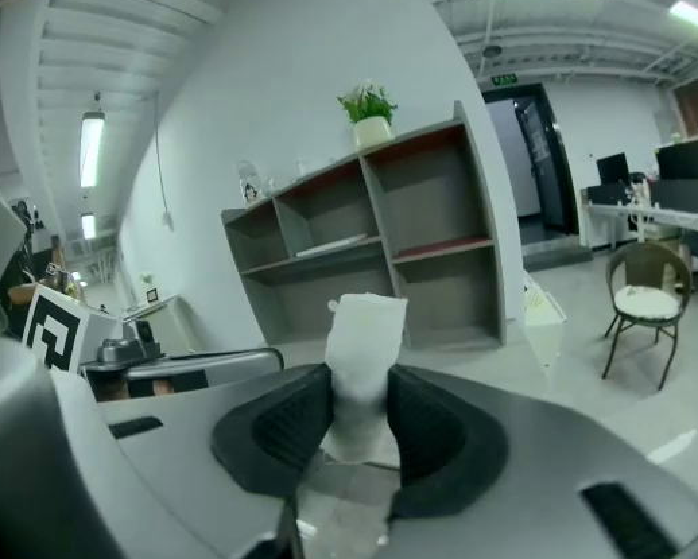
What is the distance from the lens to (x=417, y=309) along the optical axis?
597mm

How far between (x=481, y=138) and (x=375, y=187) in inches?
12.38

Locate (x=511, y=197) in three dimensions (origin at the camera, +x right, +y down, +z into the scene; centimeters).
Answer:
(41.1, -20.6, 40.4)

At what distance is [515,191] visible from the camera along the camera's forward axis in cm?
245.6

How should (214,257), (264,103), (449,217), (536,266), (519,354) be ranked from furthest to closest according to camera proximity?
(536,266), (214,257), (264,103), (449,217), (519,354)

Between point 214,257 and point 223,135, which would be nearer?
point 223,135

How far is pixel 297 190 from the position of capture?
0.563 metres

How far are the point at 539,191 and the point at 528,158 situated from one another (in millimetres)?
560

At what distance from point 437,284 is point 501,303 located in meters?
0.186

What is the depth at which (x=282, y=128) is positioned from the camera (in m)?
0.611

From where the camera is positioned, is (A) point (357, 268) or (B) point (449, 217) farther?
(A) point (357, 268)

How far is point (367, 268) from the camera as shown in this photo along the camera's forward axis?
0.637 metres

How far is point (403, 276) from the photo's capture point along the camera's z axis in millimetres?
563

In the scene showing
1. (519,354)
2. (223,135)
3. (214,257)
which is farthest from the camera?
(214,257)

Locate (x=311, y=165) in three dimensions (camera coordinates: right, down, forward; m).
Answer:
(-0.107, -0.321, 0.520)

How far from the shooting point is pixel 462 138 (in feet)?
1.177

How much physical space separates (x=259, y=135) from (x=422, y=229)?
71.4 centimetres

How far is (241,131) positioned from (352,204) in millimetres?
618

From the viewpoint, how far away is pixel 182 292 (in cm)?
138.4

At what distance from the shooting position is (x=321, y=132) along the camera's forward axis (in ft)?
1.851

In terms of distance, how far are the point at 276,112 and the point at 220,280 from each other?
892 mm

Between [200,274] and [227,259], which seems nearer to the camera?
[227,259]

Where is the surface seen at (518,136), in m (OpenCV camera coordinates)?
(2.600, -2.196, 2.118)
